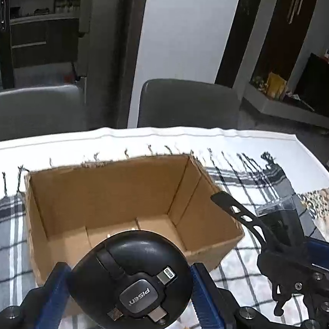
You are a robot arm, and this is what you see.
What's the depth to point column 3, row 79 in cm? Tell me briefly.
Roughly 112.2 cm from the viewpoint.

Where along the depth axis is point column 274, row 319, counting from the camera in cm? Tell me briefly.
32.4 cm or so.

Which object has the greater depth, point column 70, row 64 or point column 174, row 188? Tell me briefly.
Looks like point column 70, row 64.

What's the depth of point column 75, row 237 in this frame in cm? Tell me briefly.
34.7 cm, roughly.

